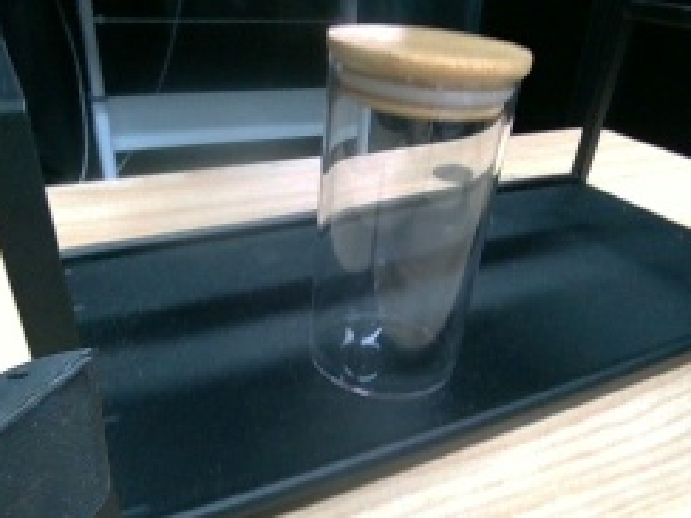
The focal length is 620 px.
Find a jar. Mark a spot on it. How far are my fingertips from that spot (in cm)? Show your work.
Where the fingertips would meet: at (392, 378), depth ≈ 11.4 cm
Jar: at (406, 239), depth ≈ 20.9 cm
Forward = object depth - fingertip depth = 20.9 - 11.4 = 9.5 cm
Right of the fingertips ≈ 1.3 cm
Down from the fingertips ≈ -4.1 cm
Straight-line distance = √(forward² + right² + down²) = √(9.5² + 1.3² + (-4.1)²) = 10.4 cm
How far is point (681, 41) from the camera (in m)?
1.141
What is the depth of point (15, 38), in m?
1.749
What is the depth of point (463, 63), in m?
0.177
